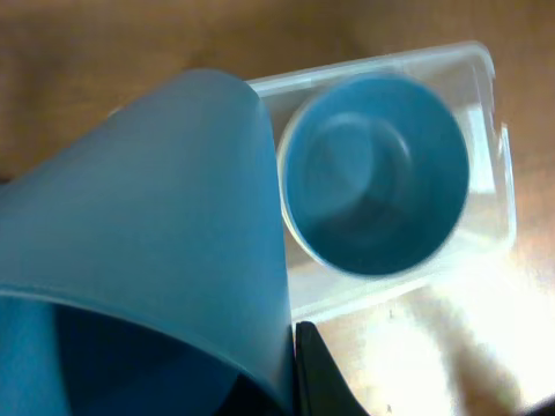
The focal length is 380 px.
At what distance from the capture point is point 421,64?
307mm

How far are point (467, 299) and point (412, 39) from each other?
0.309 meters

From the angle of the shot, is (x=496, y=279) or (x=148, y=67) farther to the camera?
(x=496, y=279)

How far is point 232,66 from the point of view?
1.183ft

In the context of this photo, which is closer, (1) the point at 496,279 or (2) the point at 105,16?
(2) the point at 105,16

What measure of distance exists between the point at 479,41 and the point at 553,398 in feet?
1.568

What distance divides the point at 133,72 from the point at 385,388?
42.7 cm

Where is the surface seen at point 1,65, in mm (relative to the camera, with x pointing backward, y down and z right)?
(-320, -119, -229)

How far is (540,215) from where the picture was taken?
1.502 feet

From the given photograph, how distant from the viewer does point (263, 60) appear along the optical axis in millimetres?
366

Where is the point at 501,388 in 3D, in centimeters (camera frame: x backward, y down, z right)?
(-46.7, 23.3, 28.9)

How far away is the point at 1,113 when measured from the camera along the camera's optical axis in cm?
32.3

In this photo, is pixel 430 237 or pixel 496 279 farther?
pixel 496 279

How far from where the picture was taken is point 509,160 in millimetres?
325

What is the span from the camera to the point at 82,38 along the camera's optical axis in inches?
13.03

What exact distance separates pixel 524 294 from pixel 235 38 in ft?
1.506

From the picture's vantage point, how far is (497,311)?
0.455 m

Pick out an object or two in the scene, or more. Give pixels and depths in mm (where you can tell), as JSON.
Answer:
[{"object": "blue cup", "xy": [132, 232]}, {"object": "blue bowl", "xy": [379, 173], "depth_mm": 374}, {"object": "container", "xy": [489, 86], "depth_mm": 314}]
